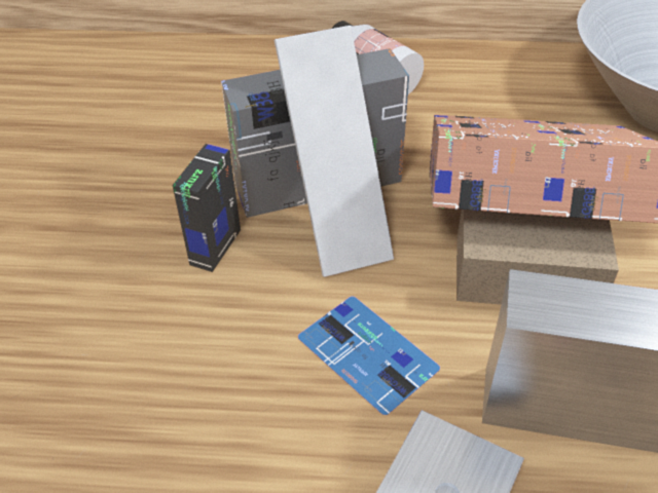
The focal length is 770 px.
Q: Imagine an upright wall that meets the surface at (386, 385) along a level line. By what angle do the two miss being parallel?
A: 90 degrees
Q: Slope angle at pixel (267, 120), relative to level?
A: 90 degrees
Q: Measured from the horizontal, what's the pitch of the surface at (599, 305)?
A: 0 degrees
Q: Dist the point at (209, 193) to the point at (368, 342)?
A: 5.9 inches
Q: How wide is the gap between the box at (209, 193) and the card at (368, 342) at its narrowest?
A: 3.4 inches
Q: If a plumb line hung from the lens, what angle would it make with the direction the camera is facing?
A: 43 degrees
